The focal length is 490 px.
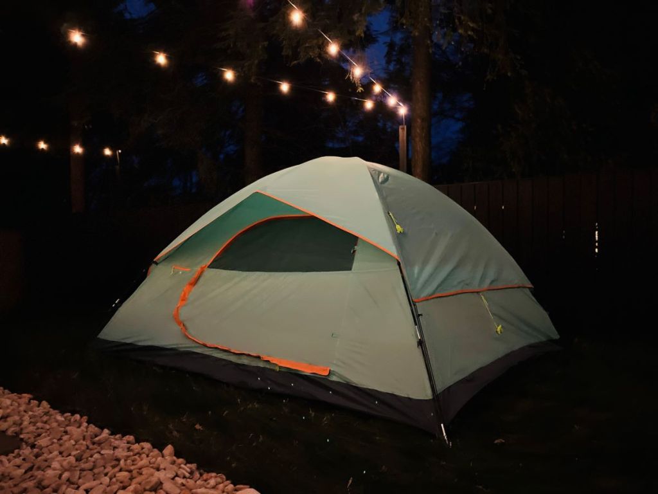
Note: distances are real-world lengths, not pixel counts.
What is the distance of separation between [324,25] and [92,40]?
5352 mm

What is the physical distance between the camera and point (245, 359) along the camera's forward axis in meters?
3.48

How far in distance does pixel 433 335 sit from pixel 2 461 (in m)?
2.40

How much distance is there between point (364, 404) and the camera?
297 cm

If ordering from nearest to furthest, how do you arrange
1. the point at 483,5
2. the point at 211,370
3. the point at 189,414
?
the point at 189,414, the point at 211,370, the point at 483,5

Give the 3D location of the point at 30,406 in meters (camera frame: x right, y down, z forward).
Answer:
(-1.97, 1.06, 3.23)

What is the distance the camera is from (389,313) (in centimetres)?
305

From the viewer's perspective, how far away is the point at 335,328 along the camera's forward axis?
10.4ft

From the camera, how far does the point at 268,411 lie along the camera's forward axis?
3.08 metres

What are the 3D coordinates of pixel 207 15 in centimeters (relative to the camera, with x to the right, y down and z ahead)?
(-210, -400, 845)

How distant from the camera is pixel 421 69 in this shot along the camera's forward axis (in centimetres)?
652

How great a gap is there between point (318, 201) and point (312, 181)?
271 millimetres

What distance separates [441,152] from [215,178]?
481cm

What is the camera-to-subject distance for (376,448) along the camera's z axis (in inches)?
103

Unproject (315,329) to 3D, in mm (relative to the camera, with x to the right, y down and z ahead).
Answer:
(-92, 549, 3246)

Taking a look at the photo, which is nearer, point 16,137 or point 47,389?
point 47,389

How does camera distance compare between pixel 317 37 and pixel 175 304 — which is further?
pixel 317 37

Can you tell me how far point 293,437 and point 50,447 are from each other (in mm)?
1304

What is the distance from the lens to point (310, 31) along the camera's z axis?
5.98 m

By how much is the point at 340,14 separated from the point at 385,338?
468cm

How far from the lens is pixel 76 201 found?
36.8ft

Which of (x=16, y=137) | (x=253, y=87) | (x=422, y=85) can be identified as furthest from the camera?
(x=16, y=137)

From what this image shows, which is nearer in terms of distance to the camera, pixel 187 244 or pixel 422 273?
pixel 422 273
